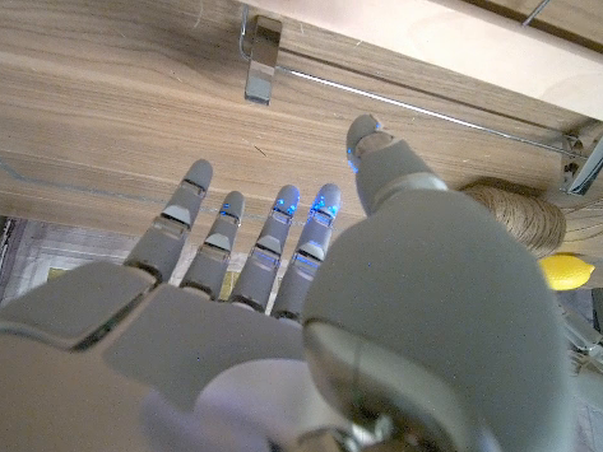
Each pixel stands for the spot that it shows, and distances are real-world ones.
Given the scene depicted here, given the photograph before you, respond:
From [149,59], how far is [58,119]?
6.17 inches

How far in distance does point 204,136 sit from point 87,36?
127 mm

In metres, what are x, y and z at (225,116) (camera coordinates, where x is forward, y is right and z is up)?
(0.277, -0.077, 0.100)

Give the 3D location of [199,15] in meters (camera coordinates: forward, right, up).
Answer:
(0.187, -0.069, 0.130)

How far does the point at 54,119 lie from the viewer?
27.9 cm

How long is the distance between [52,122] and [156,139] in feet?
0.363

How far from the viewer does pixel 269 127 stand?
0.292 m

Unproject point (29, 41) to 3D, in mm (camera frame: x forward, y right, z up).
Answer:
(200, -211, 133)

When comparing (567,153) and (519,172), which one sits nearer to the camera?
(567,153)

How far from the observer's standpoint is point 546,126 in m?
0.289

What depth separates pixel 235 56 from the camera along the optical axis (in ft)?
0.708

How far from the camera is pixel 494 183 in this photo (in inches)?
15.26

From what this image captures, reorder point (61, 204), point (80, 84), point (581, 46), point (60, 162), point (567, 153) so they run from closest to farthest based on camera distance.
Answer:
point (581, 46)
point (80, 84)
point (567, 153)
point (60, 162)
point (61, 204)

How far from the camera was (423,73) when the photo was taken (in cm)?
23.3

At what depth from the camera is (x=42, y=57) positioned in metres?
0.212

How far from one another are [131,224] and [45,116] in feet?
1.154

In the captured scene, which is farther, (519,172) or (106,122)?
(519,172)

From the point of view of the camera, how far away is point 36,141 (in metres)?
0.319

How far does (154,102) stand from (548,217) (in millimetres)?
431

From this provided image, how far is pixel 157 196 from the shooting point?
45.7 centimetres

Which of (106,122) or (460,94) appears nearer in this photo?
(460,94)

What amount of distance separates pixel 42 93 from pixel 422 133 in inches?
14.57

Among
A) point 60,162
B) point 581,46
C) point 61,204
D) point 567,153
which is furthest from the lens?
point 61,204
